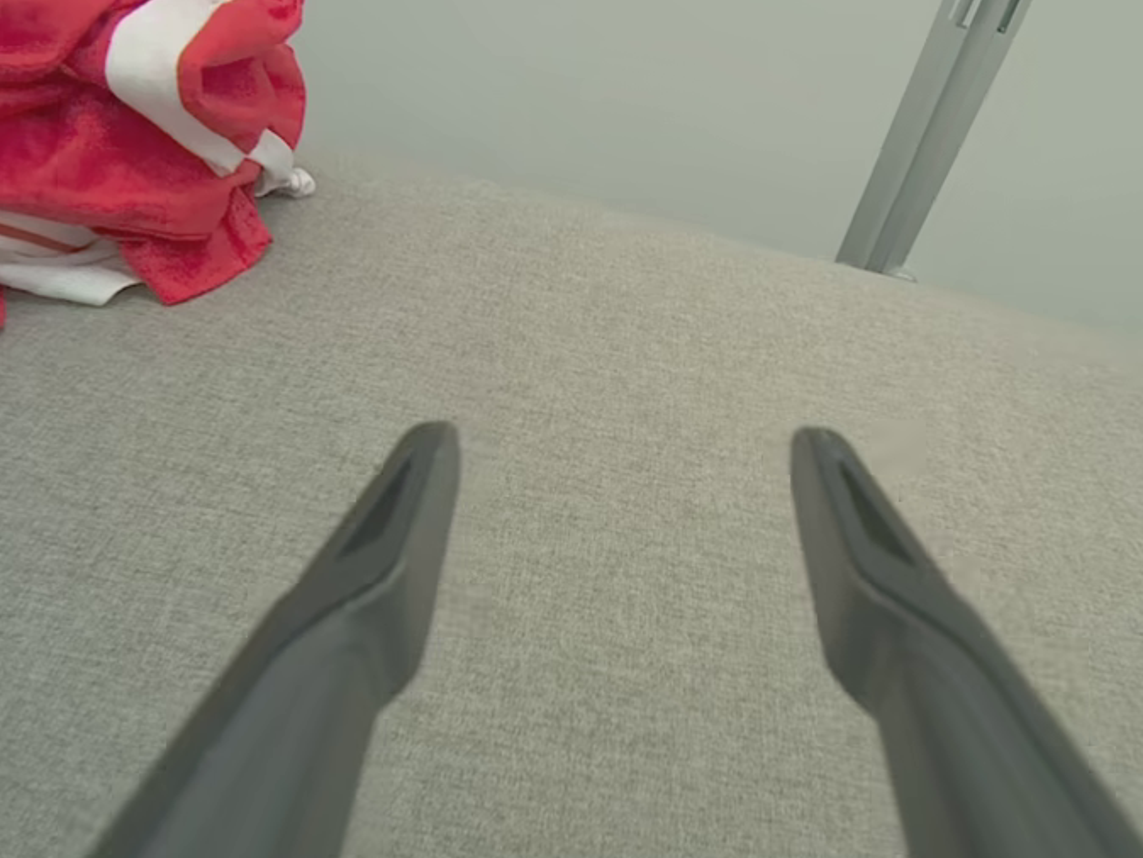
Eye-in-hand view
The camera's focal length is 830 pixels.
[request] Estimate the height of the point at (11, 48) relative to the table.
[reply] Measured up from the table, the point at (11, 48) is at 0.077 m.
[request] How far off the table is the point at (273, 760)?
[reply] Measured up from the table, the point at (273, 760) is at 0.130 m.
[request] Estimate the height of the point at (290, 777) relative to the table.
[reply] Relative to the table, the height of the point at (290, 777) is 0.129 m.
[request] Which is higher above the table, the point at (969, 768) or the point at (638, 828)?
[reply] The one that's higher is the point at (969, 768).
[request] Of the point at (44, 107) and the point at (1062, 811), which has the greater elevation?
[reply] The one that's higher is the point at (1062, 811).
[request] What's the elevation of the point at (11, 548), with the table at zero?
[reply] Relative to the table, the height of the point at (11, 548) is 0.000 m.
